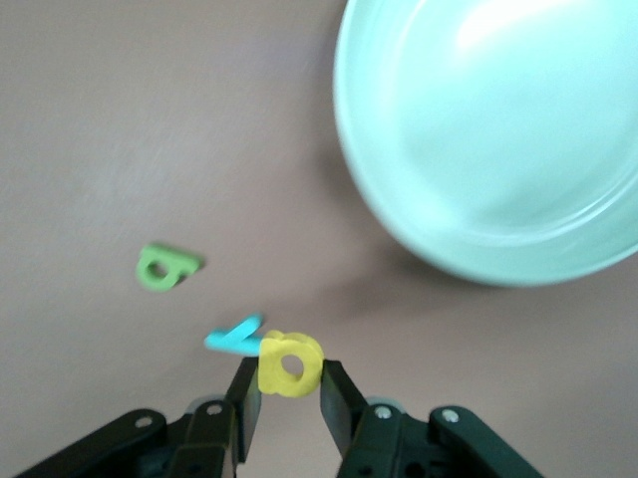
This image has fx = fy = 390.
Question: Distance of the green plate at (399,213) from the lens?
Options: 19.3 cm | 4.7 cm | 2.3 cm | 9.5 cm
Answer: 19.3 cm

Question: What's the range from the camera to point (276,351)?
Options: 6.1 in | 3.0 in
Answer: 6.1 in

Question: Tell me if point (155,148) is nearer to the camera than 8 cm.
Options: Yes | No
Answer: No

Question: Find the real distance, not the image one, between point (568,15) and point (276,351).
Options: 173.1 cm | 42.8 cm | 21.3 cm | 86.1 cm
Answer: 21.3 cm

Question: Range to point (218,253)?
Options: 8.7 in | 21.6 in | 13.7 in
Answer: 8.7 in

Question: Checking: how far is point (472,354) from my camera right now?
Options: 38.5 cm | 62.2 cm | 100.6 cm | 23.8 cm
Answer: 23.8 cm

